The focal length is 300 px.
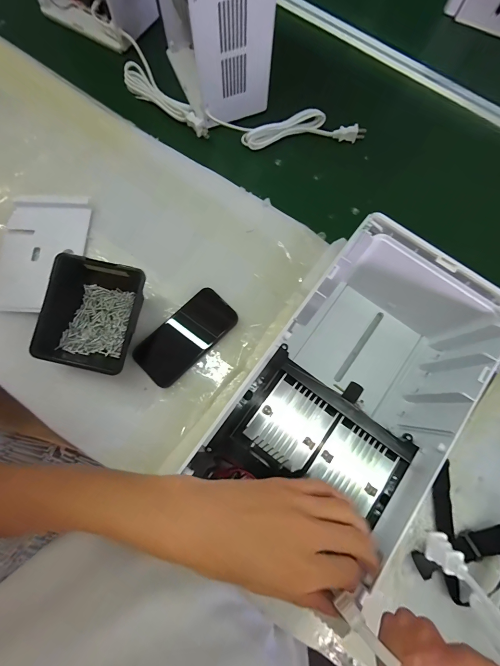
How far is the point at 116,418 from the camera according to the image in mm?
423

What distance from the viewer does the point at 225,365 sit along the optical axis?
44.1 cm

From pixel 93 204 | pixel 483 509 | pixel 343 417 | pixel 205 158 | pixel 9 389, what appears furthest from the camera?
pixel 205 158

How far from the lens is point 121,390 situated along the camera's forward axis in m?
0.429

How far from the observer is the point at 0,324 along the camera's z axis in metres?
0.447

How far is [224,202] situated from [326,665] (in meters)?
0.641

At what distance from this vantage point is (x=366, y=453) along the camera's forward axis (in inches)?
11.91

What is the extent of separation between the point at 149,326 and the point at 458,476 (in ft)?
1.583

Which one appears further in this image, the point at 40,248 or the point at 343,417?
the point at 40,248

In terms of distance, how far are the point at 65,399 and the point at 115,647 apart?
0.298 metres

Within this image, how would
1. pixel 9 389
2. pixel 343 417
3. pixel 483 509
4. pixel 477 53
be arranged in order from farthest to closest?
pixel 477 53 → pixel 9 389 → pixel 483 509 → pixel 343 417

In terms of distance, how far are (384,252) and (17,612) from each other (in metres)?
0.478

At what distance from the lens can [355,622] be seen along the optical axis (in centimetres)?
20.7

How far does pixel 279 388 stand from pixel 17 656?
0.914 ft

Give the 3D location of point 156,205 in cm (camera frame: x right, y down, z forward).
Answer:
(-15.2, -20.6, 49.2)

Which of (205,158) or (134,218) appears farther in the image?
(205,158)

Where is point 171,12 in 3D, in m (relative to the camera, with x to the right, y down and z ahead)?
(-0.143, -0.589, 0.559)

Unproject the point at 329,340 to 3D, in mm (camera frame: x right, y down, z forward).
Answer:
(116, 12, 446)

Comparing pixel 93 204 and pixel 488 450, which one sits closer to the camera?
pixel 488 450

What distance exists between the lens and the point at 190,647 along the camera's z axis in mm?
263

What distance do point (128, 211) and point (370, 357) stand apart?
1.453 feet

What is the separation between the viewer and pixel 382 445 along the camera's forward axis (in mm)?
302

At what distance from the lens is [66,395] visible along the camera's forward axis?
439mm
